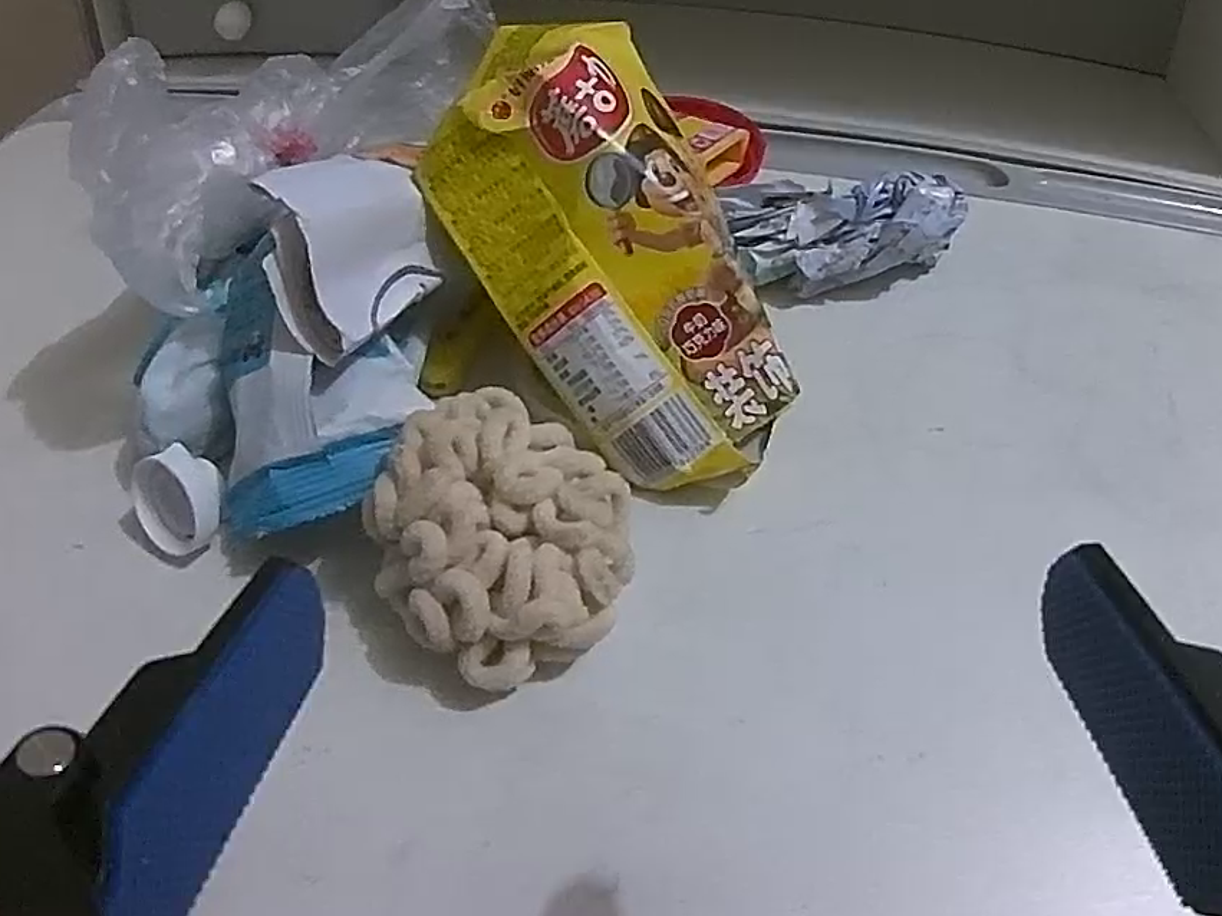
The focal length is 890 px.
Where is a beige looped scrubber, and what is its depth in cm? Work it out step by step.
Location: (501, 537)
Opposite edges: (393, 448), (606, 634)
Span in pixels = √((606 - 393)² + (634 - 448)²) = 283 px
Actual span ≈ 6.9 cm
Depth = focal length × actual span / span in pixels = 890 × 6.9 / 283 = 21.7 cm
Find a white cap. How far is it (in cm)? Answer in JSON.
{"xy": [174, 501], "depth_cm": 22.6}
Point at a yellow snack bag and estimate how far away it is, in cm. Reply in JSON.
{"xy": [609, 257], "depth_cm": 25.5}
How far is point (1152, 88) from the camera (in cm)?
51.3
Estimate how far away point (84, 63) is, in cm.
69.2
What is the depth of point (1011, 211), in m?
0.384
